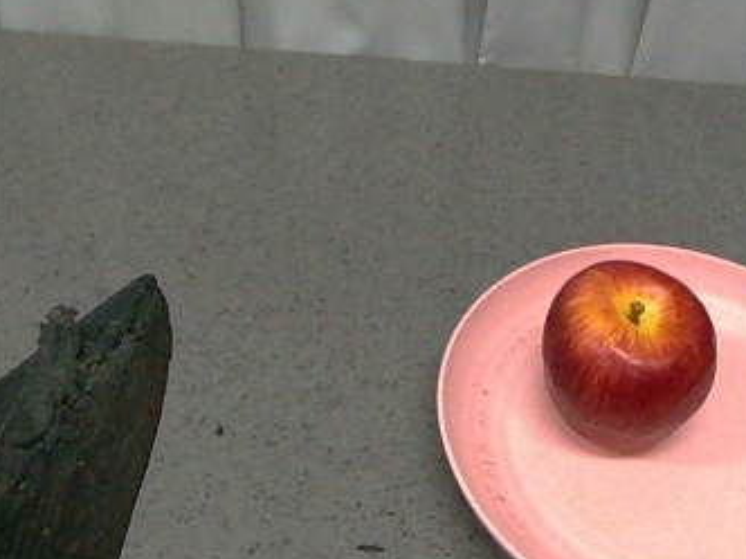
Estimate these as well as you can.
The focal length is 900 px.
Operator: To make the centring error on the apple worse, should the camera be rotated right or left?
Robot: left
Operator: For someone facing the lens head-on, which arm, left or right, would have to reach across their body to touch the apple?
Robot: right
